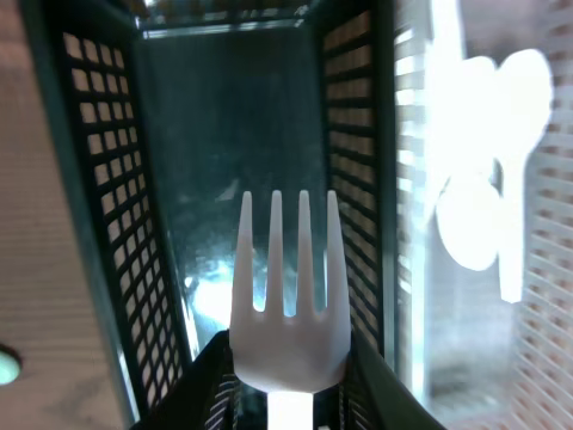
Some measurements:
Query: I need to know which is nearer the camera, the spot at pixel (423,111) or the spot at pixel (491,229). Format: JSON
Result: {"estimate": "spot at pixel (423,111)"}
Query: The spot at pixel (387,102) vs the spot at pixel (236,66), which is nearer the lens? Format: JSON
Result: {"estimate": "spot at pixel (387,102)"}
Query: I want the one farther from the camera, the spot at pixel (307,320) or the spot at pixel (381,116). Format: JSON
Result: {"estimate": "spot at pixel (381,116)"}
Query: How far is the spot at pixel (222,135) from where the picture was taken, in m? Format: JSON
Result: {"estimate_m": 0.223}
